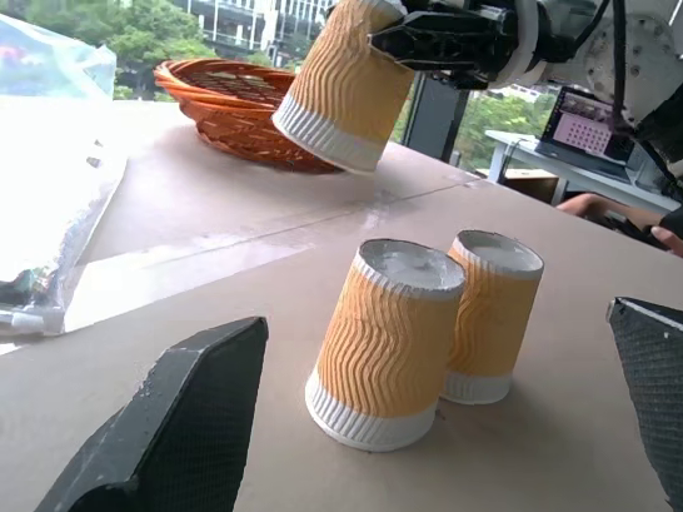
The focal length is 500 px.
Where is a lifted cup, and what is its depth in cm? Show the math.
Pixel: (340, 76)
Edge pixels: (308, 52), (401, 105)
Span in the image = √((401 − 308)² + (105 − 52)²) = 107 px
Real span ≈ 6.7 cm
Distance = focal length × real span ÷ span in the image = 500 × 6.7 ÷ 107 = 31.3 cm
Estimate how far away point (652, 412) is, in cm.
8.6
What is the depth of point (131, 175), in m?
0.416
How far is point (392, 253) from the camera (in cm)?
24.1
